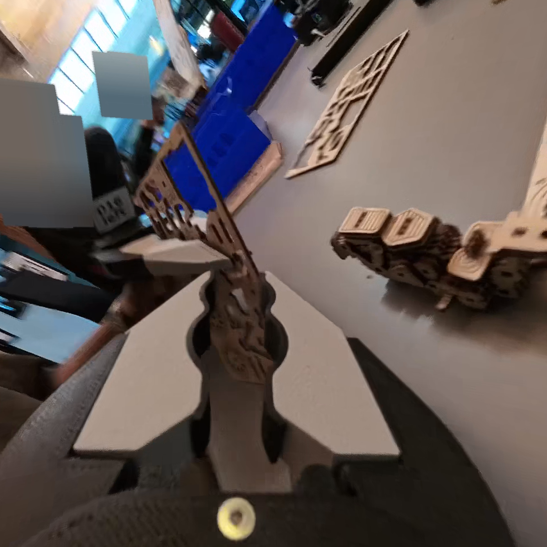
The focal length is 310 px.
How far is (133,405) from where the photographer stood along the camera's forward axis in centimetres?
6.6

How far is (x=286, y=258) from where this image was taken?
0.30m

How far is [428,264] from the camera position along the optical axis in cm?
14.3

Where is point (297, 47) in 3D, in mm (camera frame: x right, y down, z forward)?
(46, -559, 854)

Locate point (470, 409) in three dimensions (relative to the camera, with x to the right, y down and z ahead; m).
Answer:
(0.074, 0.054, 0.128)

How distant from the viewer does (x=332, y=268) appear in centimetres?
24.1

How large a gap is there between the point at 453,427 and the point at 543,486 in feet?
0.10

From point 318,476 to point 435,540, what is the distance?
0.064 feet

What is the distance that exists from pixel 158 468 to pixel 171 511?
0.034ft

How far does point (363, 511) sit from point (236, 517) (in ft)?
0.07

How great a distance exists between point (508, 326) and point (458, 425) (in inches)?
1.75

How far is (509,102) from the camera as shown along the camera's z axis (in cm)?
20.8

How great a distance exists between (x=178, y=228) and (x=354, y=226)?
116 mm

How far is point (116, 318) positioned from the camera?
0.30m

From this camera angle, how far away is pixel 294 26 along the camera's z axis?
737 millimetres

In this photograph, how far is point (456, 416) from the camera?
12.9 centimetres

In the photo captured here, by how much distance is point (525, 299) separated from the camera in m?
0.14

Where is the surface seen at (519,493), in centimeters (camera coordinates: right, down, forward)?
(7.7, 7.1, 10.4)
